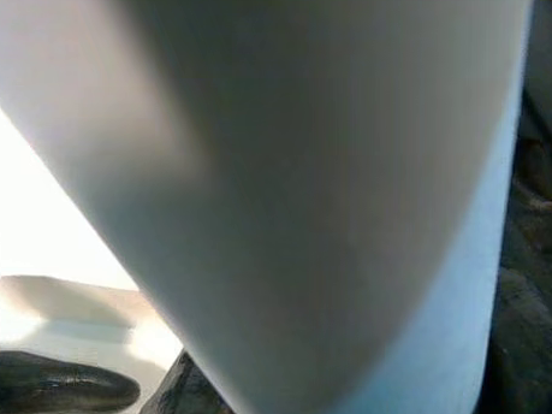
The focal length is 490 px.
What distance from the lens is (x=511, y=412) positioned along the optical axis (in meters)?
0.06

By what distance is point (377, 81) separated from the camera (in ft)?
0.16

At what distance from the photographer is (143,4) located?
44mm

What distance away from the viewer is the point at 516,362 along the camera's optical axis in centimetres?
5.8

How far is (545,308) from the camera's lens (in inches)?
2.41

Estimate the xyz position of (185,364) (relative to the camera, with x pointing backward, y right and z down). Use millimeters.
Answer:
(-71, -13, 23)

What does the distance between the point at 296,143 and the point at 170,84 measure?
0.045ft

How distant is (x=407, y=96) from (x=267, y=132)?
0.01 m

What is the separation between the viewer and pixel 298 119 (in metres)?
0.05

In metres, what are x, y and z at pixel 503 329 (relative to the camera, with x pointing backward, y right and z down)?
(-0.061, 0.029, 0.016)

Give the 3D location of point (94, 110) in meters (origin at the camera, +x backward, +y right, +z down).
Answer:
(-0.052, -0.019, -0.010)

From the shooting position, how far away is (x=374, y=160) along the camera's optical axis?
5.2 centimetres

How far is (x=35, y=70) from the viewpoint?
0.05m

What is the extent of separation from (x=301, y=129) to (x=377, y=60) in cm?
1.0

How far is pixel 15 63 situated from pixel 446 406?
62 millimetres

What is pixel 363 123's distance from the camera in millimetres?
50
